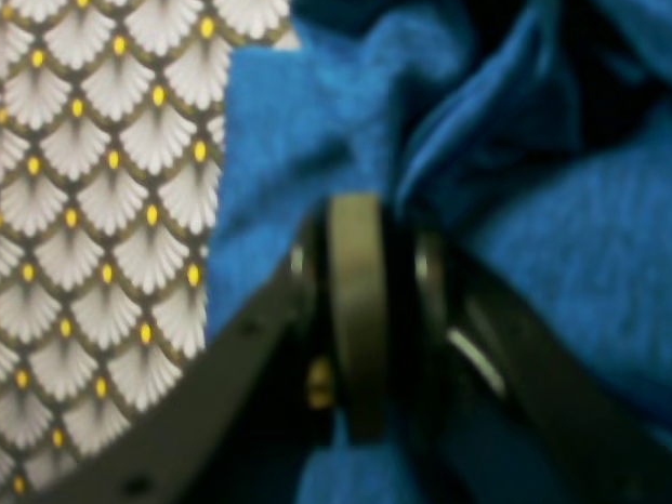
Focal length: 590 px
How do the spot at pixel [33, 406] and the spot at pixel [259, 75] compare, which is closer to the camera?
The spot at pixel [259, 75]
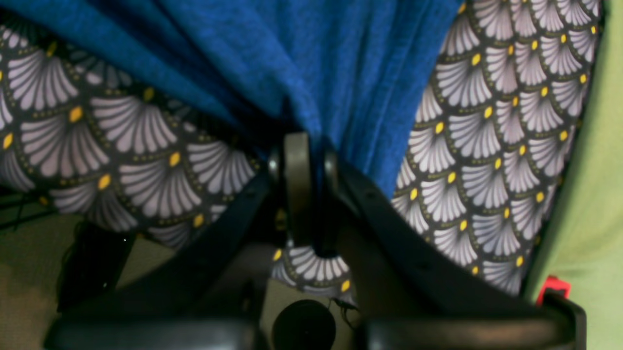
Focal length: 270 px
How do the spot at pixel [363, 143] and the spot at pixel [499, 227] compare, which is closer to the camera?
The spot at pixel [363, 143]
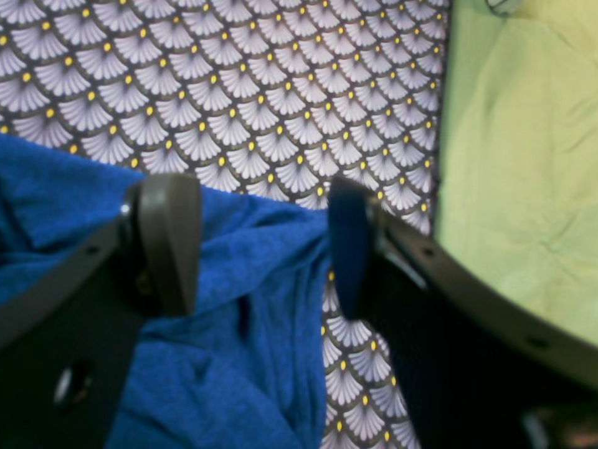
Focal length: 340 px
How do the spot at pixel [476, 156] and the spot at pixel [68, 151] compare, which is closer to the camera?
The spot at pixel [68, 151]
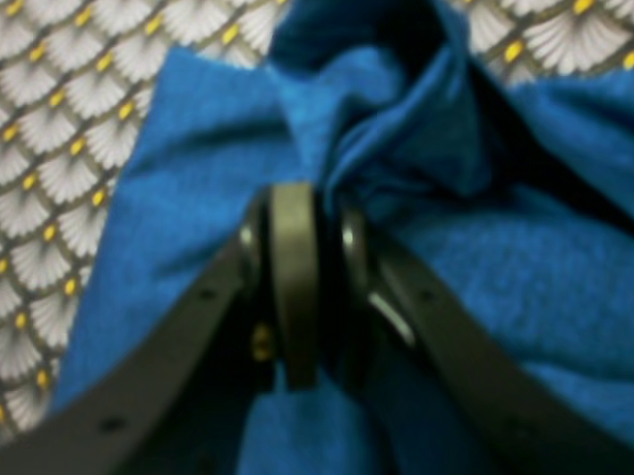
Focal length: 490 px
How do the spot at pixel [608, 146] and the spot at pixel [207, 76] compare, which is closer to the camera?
The spot at pixel [608, 146]
